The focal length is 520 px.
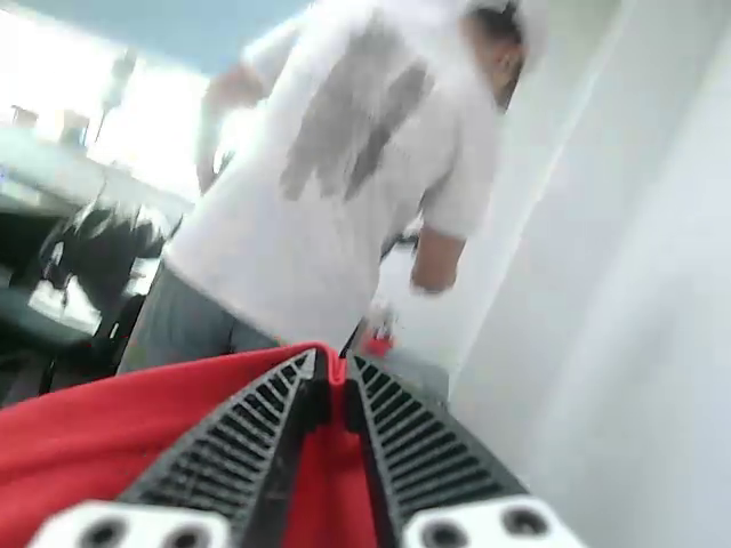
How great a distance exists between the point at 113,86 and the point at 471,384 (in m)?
2.226

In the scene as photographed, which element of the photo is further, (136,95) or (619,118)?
(136,95)

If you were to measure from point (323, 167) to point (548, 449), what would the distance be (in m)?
1.365

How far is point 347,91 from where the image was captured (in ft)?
2.516

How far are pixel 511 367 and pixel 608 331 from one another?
504 millimetres

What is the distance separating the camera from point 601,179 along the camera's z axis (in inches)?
76.11

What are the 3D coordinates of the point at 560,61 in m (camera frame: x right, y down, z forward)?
(0.842, -0.862, 2.182)

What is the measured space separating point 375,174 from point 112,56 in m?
2.303

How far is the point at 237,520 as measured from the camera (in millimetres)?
77

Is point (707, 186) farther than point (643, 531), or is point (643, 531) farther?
point (707, 186)

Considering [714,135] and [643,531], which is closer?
[643,531]

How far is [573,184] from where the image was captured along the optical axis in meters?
2.044

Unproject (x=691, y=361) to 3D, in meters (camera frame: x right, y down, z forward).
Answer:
(0.810, 0.230, 1.268)

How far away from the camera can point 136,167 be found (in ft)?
8.552

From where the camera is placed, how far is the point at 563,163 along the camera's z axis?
2.105m

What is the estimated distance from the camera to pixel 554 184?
6.974 ft

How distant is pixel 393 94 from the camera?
0.771 meters

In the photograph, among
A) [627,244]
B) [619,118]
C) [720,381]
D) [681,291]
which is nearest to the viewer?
[720,381]

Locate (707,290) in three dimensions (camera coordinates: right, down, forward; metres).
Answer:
(0.880, 0.060, 1.315)

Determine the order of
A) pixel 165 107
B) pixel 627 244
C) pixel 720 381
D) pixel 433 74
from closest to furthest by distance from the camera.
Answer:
pixel 433 74, pixel 720 381, pixel 627 244, pixel 165 107

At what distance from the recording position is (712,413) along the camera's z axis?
1.141m

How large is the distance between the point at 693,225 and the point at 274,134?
1.278 metres

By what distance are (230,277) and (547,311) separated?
4.940 ft
